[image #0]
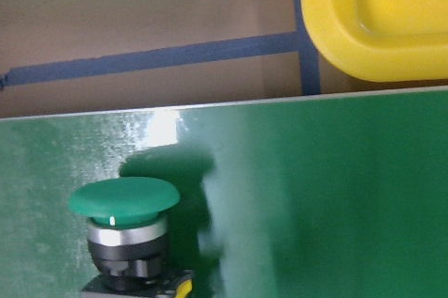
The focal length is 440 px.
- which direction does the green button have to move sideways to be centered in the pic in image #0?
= right
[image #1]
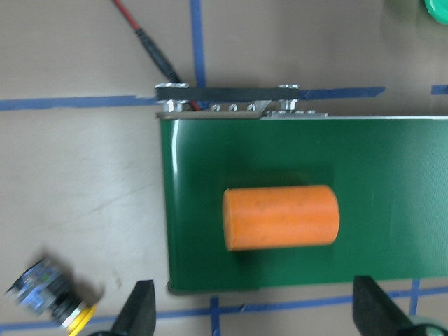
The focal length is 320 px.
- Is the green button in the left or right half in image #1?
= right
